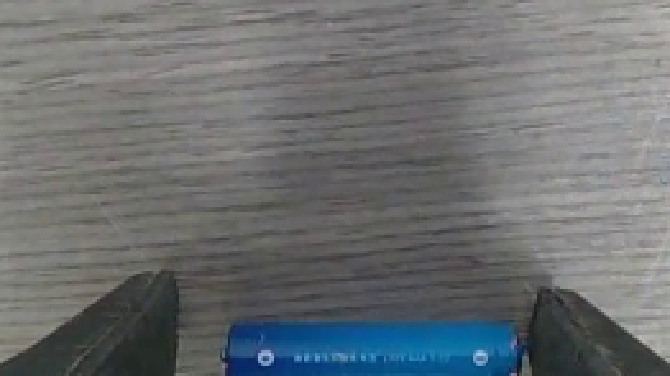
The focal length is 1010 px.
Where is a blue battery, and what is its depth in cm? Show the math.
Location: (374, 354)
Endpoints: (221, 358), (522, 358)
Span in pixels = 522 - 221 = 301 px
Real span: about 4.3 cm
Distance from the camera = focal length * real span / span in pixels = 1010 * 4.3 / 301 = 14.4 cm
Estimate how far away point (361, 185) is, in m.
0.149
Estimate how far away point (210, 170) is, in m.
0.149
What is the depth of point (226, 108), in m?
0.147
